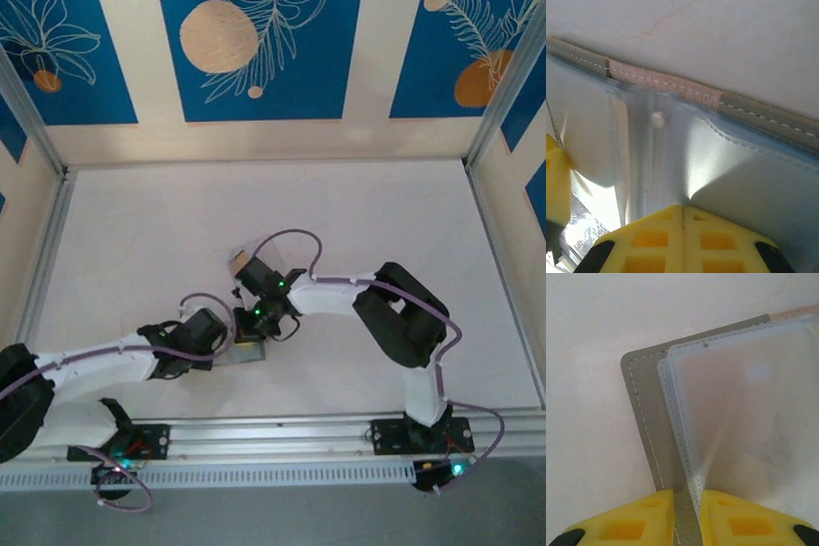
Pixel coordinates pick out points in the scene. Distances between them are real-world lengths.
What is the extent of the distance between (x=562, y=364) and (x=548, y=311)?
0.023 meters

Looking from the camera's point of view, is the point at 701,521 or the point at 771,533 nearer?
the point at 771,533

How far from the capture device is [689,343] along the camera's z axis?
95 mm

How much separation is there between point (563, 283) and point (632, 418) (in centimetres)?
6.3

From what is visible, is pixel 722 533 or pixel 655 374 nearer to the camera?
pixel 722 533

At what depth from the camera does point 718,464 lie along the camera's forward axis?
0.092 metres

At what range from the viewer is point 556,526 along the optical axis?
4.07 inches

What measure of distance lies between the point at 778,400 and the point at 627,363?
0.061 metres

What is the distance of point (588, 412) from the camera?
0.336 feet

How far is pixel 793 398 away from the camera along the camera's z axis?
8.9cm

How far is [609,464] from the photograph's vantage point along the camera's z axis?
10.2 cm

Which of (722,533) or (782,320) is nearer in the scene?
(722,533)

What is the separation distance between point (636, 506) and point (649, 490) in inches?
1.01

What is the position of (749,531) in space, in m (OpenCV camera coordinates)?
(0.019, 0.035, 0.071)

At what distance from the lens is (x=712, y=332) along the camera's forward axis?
9.9cm

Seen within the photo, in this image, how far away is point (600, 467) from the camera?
4.03 inches

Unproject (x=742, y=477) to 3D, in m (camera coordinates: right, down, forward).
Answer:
(0.022, 0.025, 0.092)

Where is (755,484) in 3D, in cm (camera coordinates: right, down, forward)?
(2.7, 2.8, 9.2)

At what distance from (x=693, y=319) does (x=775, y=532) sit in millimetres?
80

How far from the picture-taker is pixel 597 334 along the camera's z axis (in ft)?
0.334

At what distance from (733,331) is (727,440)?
0.041m
